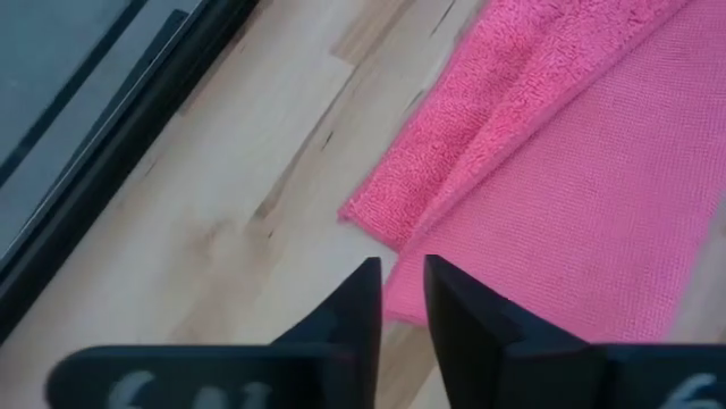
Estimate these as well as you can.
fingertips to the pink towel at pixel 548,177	4.8 inches
